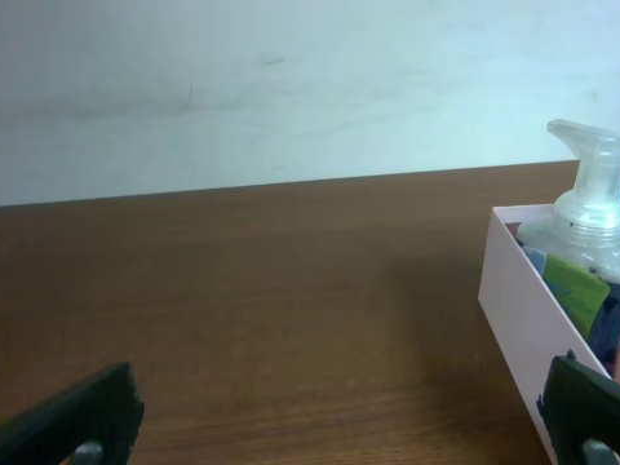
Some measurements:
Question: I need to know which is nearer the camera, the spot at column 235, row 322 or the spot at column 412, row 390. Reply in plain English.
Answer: The spot at column 412, row 390 is nearer the lens.

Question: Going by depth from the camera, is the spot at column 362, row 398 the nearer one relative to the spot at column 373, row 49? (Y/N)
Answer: Y.

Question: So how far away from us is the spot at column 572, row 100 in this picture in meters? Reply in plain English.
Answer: It's roughly 0.568 meters from the lens.

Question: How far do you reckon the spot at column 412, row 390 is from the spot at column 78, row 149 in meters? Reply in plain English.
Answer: I get 0.548 meters.

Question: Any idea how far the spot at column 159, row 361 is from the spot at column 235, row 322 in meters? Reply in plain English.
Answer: Best guess: 0.066 meters.

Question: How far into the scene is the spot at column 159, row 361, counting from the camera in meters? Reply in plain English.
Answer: Roughly 0.338 meters from the viewpoint.

